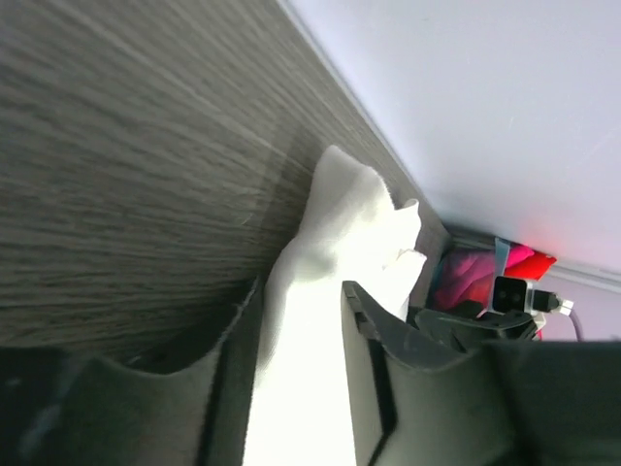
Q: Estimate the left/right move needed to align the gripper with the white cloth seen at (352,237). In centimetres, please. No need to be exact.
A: right 2 cm
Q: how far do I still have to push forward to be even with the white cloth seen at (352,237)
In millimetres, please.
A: 26 mm
